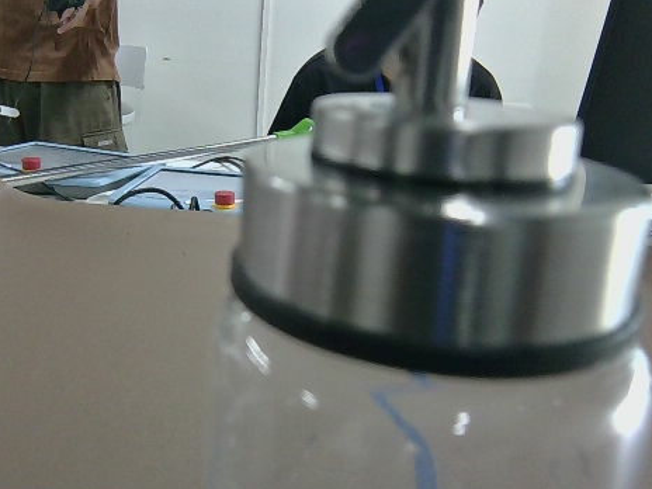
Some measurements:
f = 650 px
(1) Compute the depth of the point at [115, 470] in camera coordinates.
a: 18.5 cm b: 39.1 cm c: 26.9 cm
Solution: c
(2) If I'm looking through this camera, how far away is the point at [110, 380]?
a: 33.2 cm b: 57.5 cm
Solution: a
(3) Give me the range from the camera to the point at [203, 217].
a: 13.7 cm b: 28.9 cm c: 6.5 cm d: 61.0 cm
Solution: d
